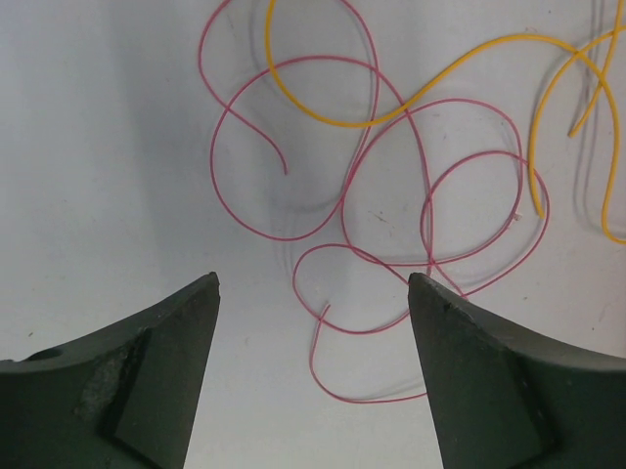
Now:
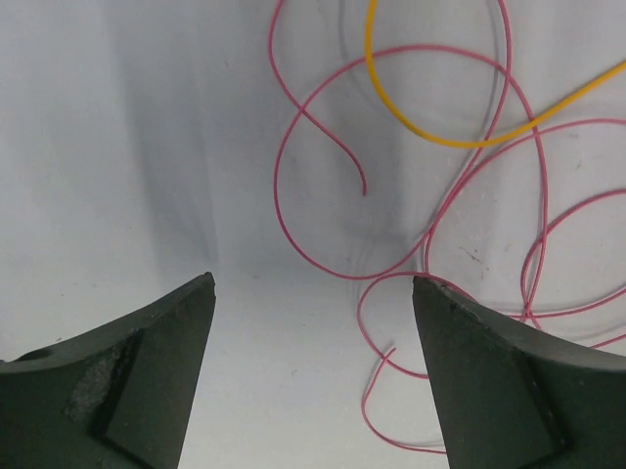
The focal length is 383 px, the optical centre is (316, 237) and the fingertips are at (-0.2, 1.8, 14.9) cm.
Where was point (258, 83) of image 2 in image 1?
[193, 93]
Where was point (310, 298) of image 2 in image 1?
[253, 268]
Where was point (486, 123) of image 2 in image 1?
[370, 109]
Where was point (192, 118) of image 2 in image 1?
[141, 123]
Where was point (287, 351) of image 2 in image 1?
[238, 320]
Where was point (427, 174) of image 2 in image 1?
[332, 152]
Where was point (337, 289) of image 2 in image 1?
[274, 256]
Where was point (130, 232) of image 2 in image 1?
[94, 223]
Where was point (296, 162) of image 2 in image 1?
[228, 151]
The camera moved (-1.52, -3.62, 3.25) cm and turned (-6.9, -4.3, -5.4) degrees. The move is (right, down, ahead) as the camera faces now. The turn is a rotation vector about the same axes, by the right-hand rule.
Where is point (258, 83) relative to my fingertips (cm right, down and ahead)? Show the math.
Match in image 1: (193, 93)
Lens distortion: small
With the camera's turn undone = (193, 93) rotated by (6.9, 4.3, 5.4) degrees = (235, 31)
Parallax in y = 31 - 83 = -52 px
Pixels from centre = 31 - 237 = -206 px
Depth = (focal length * move down - pixels from centre * move ahead) / parallax = (383 * (-3.62) - (-206) * 3.25) / (-52) = (-1386.46 - (-669.5)) / (-52) = -716.96 / (-52) = 13.8 cm
Right of the camera = (x - centre x) * depth / focal length = (258 - 316) * 13.8 / 383 = -2.1 cm
Down from the camera = (y - centre y) * depth / focal length = (83 - 237) * 13.8 / 383 = -5.5 cm
Offset = (right, down, depth) - fingertips = (-2.1, -5.5, 13.8) - (-0.2, 1.8, 14.9) = (-1.9, -7.3, -1.1) cm
Between the fingers? no
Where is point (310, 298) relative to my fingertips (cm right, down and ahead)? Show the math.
Match in image 1: (253, 268)
Lens distortion: small
With the camera's turn undone = (253, 268) rotated by (6.9, 4.3, 5.4) degrees = (282, 217)
Parallax in y = 217 - 298 = -81 px
Pixels from centre = 217 - 237 = -20 px
Depth = (focal length * move down - pixels from centre * move ahead) / parallax = (383 * (-3.62) - (-20) * 3.25) / (-81) = (-1386.46 - (-65)) / (-81) = -1321.46 / (-81) = 16.3 cm
Right of the camera = (x - centre x) * depth / focal length = (310 - 316) * 16.3 / 383 = -0.3 cm
Down from the camera = (y - centre y) * depth / focal length = (298 - 237) * 16.3 / 383 = 2.6 cm
Offset = (right, down, depth) - fingertips = (-0.3, 2.6, 16.3) - (-0.2, 1.8, 14.9) = (-0.1, 0.8, 1.4) cm
Between the fingers? maybe
